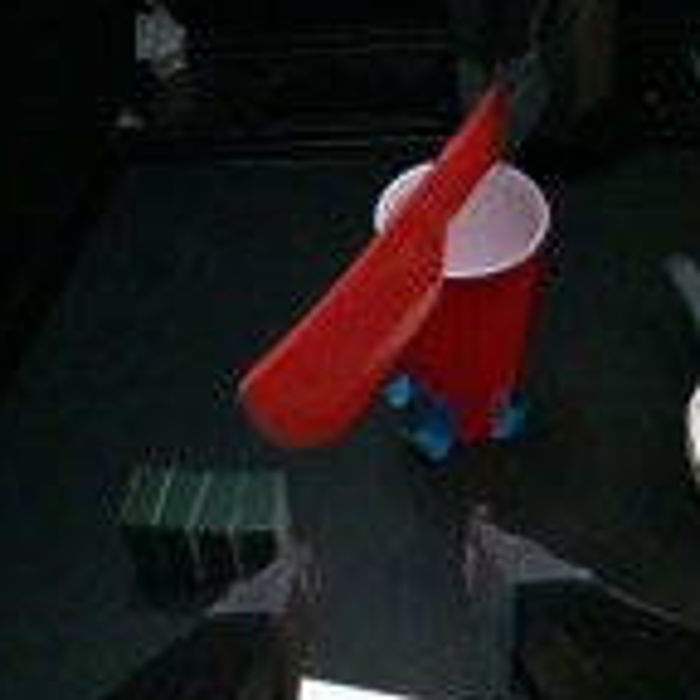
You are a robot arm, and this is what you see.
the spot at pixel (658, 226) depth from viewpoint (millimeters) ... 561
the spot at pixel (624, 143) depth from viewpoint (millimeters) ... 638
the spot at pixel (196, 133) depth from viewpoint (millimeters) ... 697
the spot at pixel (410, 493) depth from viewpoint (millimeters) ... 412
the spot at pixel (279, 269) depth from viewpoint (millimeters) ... 565
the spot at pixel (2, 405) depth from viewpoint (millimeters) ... 494
